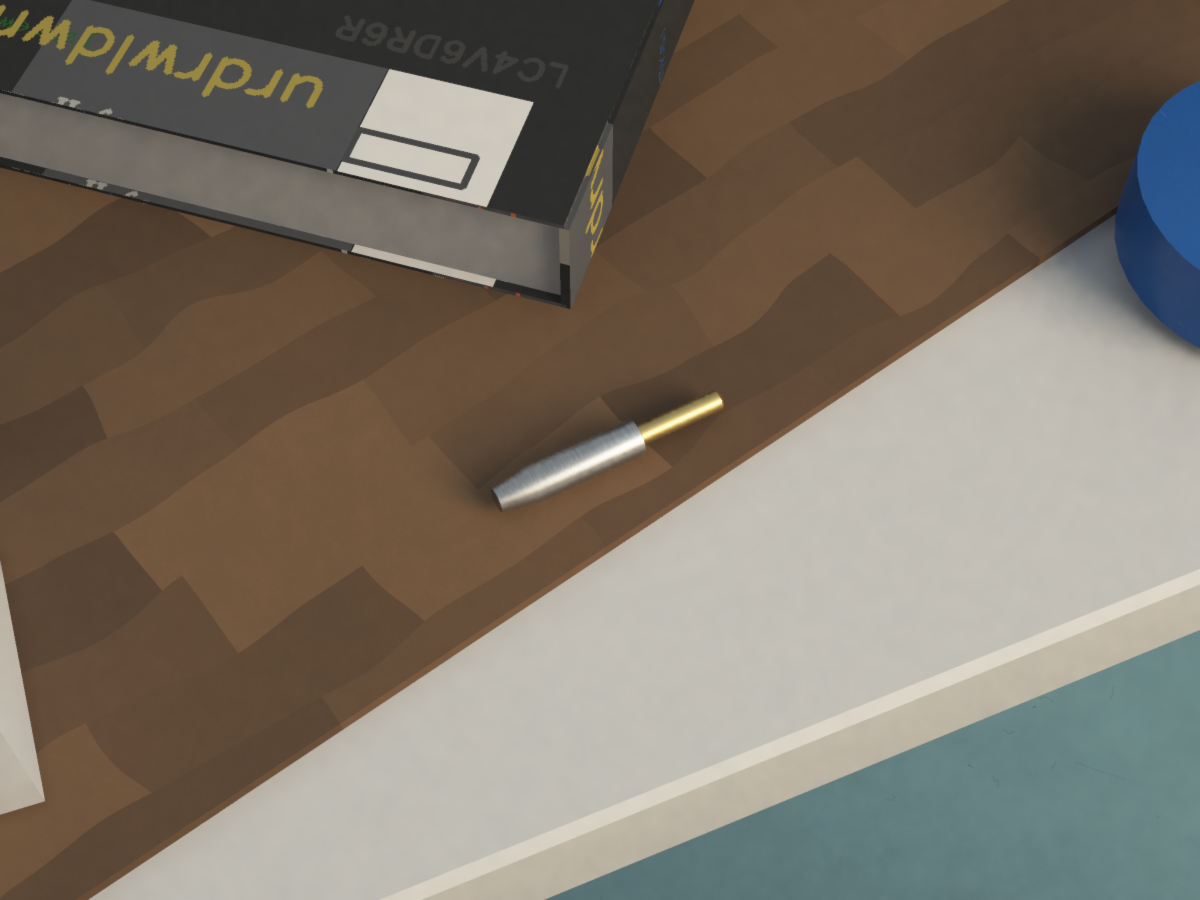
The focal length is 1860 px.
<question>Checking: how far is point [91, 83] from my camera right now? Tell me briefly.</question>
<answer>Estimated at 0.363 metres.</answer>
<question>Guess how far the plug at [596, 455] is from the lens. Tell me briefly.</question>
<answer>0.338 metres, roughly.</answer>
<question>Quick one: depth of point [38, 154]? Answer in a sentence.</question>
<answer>It's about 0.380 metres away.</answer>
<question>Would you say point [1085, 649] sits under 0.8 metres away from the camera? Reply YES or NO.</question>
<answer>YES</answer>
